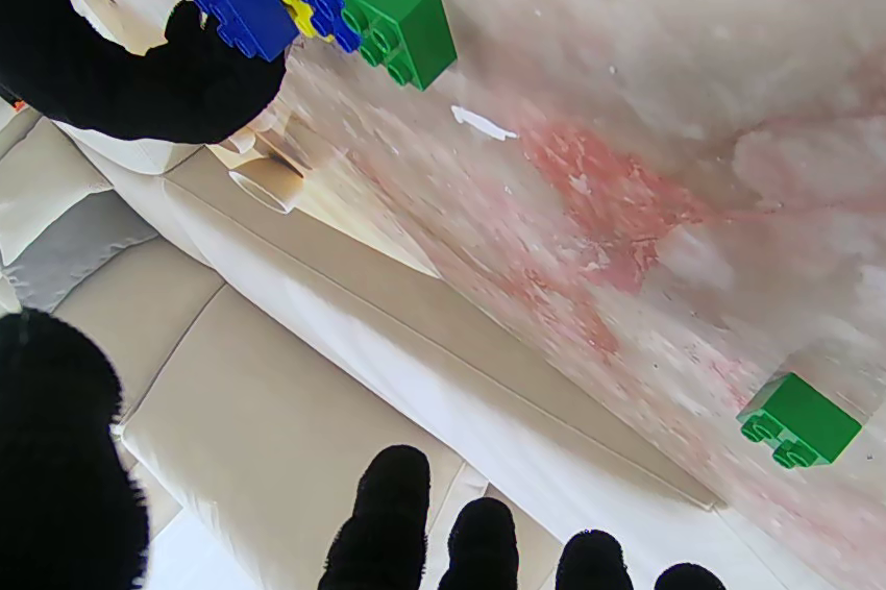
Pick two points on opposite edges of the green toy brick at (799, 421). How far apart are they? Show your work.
Actual size ~ 3.1 cm
Endpoints: (773, 454), (822, 395)
Size in pixels = sqrt((822 - 773)**2 + (454 - 395)**2) = 77 px
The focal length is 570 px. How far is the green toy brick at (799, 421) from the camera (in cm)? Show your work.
Depth = focal length * actual size / size in pixels = 570 * 3.1 / 77 = 22.9 cm
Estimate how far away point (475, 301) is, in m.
0.55
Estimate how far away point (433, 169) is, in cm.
33.1
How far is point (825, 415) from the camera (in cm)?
21.5
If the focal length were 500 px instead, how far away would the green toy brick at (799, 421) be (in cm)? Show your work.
Depth = focal length * actual size / size in pixels = 500 * 3.1 / 77 = 20.1 cm
